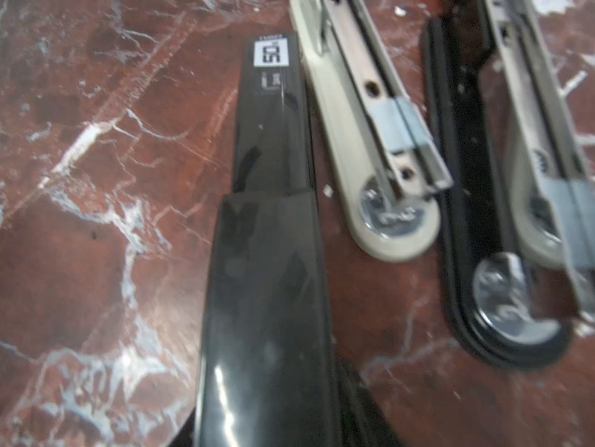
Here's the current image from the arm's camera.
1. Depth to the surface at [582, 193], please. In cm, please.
Roughly 8 centimeters
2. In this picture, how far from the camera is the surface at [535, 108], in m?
Roughly 0.09 meters
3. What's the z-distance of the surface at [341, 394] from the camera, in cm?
Roughly 7 centimeters
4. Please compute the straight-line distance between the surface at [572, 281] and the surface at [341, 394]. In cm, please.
Roughly 7 centimeters
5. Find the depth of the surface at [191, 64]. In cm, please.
Roughly 15 centimeters
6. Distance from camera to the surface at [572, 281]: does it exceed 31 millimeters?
Yes
